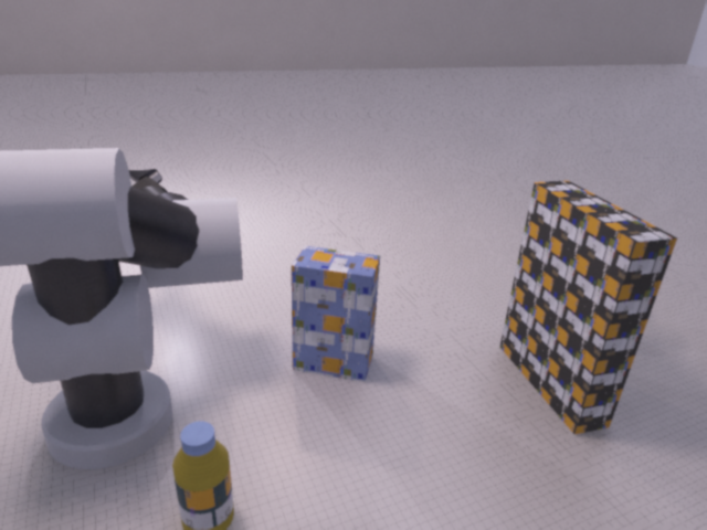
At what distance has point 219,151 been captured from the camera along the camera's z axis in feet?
5.528

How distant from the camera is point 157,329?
0.819 m

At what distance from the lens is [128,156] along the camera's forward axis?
1.603 m

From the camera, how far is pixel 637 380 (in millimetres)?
760

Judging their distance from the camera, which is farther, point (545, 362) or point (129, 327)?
point (545, 362)

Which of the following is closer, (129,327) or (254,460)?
(129,327)

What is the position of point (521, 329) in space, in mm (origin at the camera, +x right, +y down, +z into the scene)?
(239, 92, 751)

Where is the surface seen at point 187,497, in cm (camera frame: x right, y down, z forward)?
(-15.4, 21.5, 48.9)

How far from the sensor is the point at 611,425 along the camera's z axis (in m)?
0.677

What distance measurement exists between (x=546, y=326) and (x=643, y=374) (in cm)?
20.2

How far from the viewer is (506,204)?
137.1cm

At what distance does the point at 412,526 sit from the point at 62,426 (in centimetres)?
39.7

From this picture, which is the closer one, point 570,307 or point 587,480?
point 587,480

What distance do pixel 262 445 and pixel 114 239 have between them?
0.975 ft

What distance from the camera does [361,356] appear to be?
710 millimetres

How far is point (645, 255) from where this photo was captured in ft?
1.797

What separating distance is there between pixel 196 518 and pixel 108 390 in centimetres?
17.2
